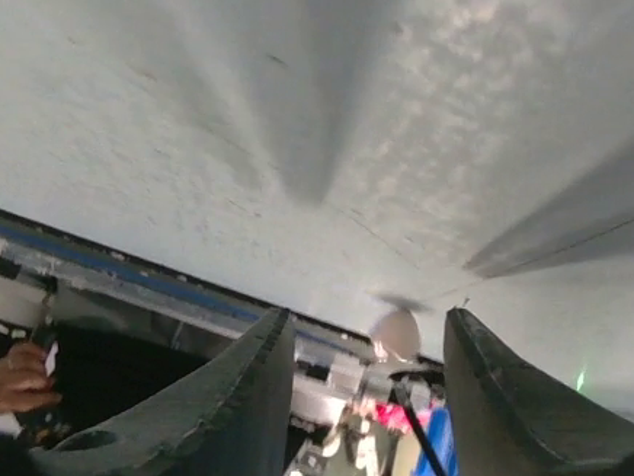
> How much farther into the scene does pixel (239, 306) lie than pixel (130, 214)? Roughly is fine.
0.16 m
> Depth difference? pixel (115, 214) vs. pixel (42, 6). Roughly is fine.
0.15 m
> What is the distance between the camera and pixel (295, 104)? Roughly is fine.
0.09 m
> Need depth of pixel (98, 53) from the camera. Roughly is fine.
0.10 m
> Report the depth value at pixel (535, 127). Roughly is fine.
0.07 m
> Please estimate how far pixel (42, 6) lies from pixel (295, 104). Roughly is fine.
0.04 m
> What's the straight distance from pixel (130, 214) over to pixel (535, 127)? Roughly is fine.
0.18 m
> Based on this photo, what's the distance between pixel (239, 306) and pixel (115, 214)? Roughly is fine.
0.16 m
